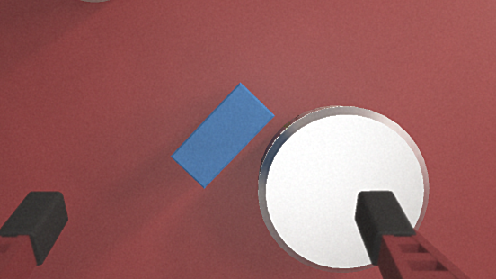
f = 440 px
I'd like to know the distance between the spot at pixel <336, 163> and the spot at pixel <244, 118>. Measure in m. 0.057
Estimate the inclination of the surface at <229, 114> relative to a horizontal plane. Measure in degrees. 0
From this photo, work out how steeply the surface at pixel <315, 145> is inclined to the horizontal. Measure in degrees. 0
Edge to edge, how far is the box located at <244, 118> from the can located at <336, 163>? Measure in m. 0.010
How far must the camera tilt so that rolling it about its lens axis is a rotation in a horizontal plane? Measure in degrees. 5
